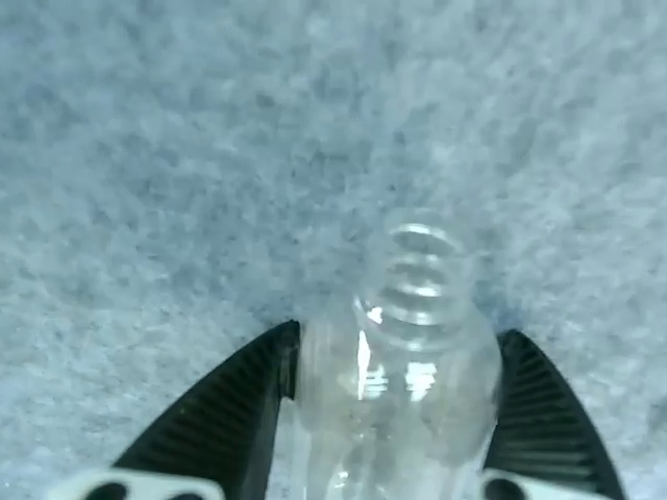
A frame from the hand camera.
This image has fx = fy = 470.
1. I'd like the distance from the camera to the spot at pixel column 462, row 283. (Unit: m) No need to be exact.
0.10
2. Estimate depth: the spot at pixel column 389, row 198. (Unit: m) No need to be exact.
0.10
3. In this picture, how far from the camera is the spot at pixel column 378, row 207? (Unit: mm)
98
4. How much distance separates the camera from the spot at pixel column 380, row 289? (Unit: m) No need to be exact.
0.10
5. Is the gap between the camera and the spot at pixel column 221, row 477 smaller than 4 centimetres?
No
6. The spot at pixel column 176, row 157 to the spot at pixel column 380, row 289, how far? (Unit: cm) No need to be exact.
5
